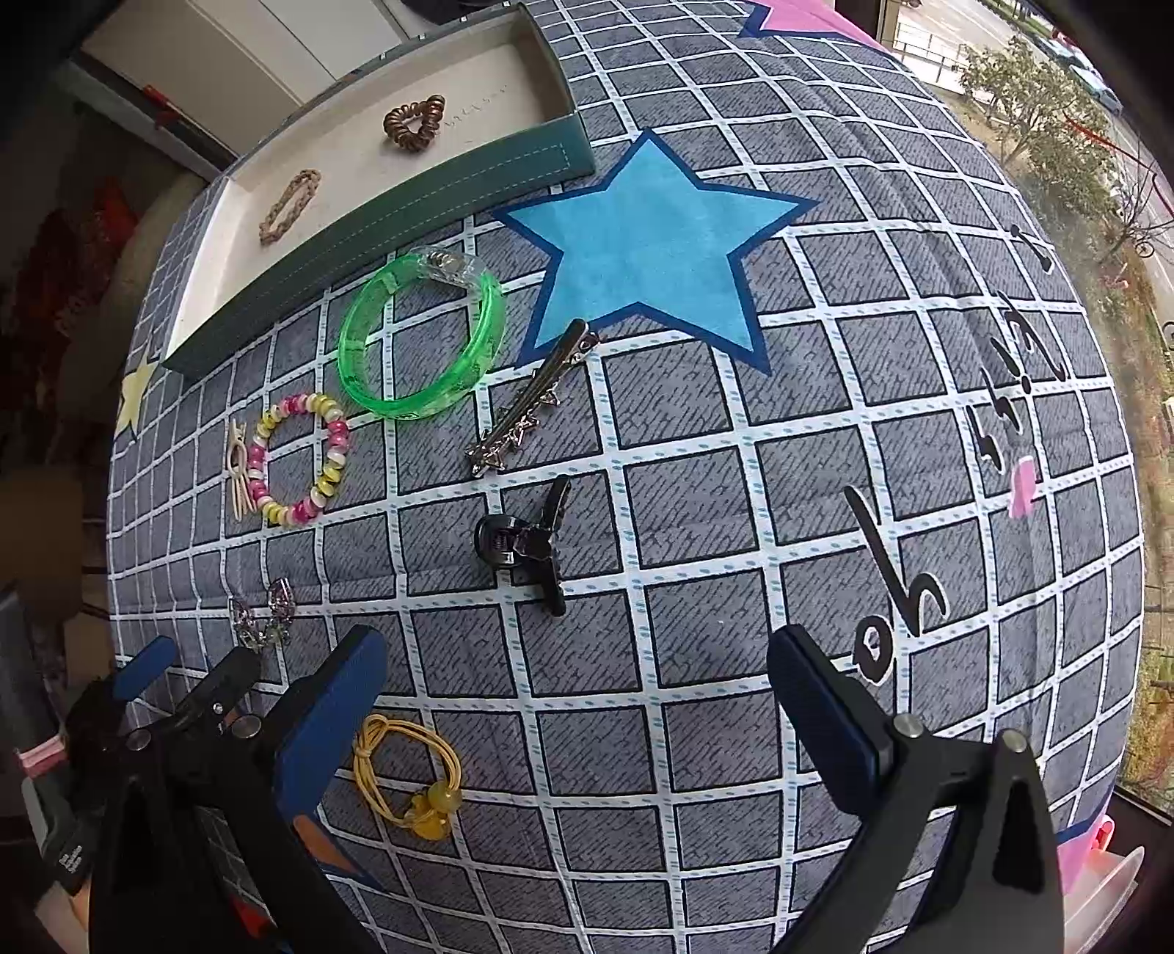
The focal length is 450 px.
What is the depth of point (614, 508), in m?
0.143
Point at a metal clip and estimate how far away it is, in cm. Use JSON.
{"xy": [499, 442], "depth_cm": 15.0}
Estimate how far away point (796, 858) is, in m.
0.111
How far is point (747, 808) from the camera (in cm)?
11.9
